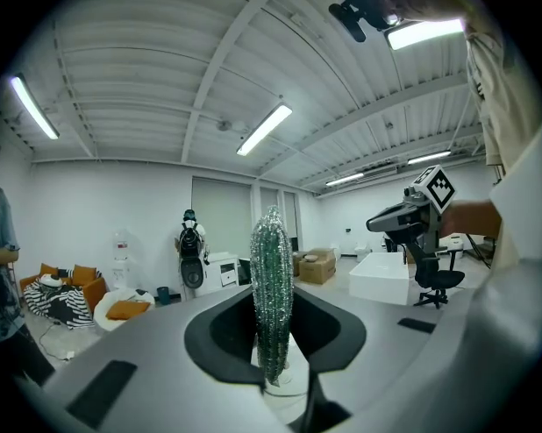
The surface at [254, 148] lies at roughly 259.7 centimeters from the camera.
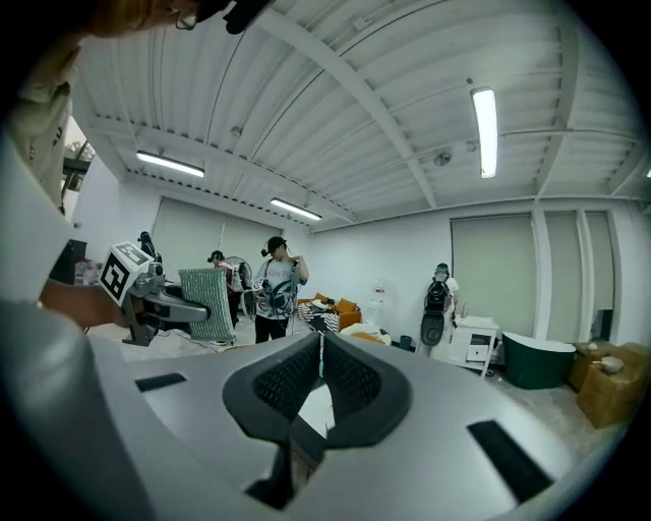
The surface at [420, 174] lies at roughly 178.4 centimeters from the camera.
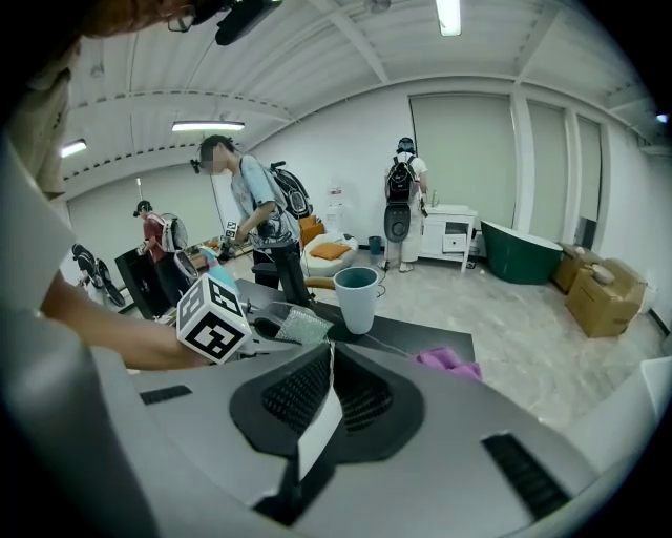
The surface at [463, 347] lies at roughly 22.7 centimeters from the camera.
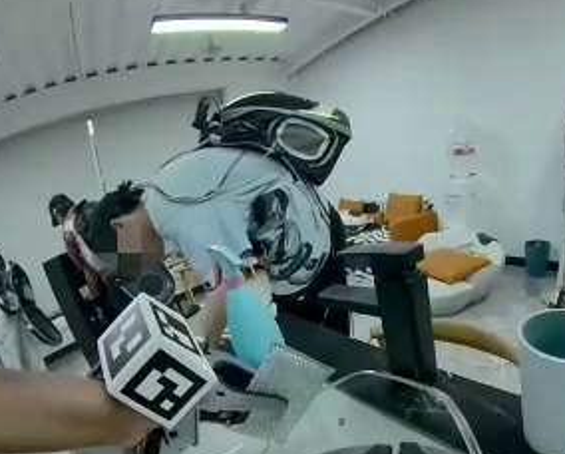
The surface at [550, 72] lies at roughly 172.7 centimeters from the camera.
